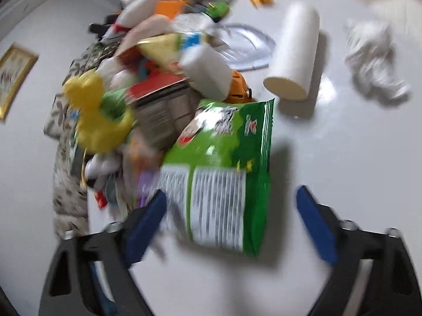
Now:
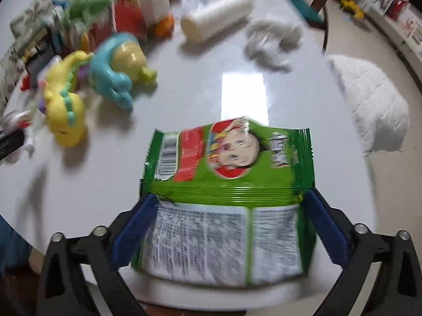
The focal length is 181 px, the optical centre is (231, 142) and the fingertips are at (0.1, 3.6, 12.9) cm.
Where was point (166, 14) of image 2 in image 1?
[231, 75]
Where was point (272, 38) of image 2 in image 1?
[383, 64]
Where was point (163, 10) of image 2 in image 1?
[226, 73]
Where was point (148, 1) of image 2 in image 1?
[203, 74]
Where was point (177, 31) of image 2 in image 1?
[257, 89]
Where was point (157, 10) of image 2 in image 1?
[220, 78]
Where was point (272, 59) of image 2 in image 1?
[393, 91]
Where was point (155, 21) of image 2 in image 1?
[224, 93]
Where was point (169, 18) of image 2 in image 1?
[235, 78]
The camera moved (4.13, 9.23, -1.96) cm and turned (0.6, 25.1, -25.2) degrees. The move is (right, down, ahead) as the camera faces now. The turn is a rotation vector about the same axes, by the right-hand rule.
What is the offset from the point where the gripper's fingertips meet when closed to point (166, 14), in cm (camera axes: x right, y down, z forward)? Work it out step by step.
Match in image 1: (231, 75)
Lens distortion: too large to triangulate
Estimated depth: about 17.8 cm
Right of the camera: about -8.3 cm
Down from the camera: about -16.5 cm
From the fingertips = (right, down, depth) - fingertips = (-8.3, -16.5, 17.8) - (0.1, 3.6, 12.9) = (-8.4, -20.1, 4.9) cm
Between the fingers? no
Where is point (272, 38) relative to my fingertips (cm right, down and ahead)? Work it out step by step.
Match in image 1: (383, 64)
Lens distortion: too large to triangulate
Estimated depth: about 16.2 cm
Right of the camera: about 4.3 cm
Down from the camera: about -10.8 cm
From the fingertips = (right, down, depth) - fingertips = (4.3, -10.8, 16.2) - (0.1, 3.6, 12.9) = (4.2, -14.4, 3.3) cm
Between the fingers? no
